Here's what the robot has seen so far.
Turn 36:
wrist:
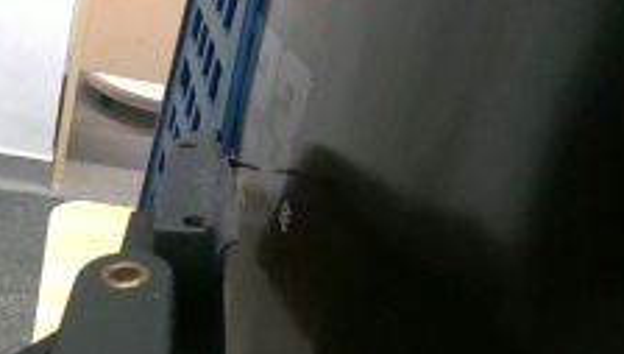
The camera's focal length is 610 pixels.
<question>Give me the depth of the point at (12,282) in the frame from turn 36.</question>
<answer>115 centimetres.</answer>
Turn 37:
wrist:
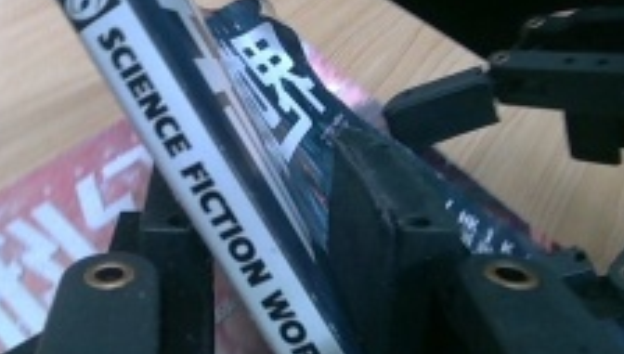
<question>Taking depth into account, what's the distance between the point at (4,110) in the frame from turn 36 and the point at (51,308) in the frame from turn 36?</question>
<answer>122 centimetres.</answer>
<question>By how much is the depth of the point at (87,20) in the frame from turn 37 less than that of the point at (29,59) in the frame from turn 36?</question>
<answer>125 centimetres.</answer>
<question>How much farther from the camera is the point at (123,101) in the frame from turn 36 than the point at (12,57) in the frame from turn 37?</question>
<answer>170 centimetres.</answer>
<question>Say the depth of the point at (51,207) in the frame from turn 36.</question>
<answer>141 centimetres.</answer>
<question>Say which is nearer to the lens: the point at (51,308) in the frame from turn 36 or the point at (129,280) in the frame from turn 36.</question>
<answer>The point at (129,280) in the frame from turn 36.</answer>
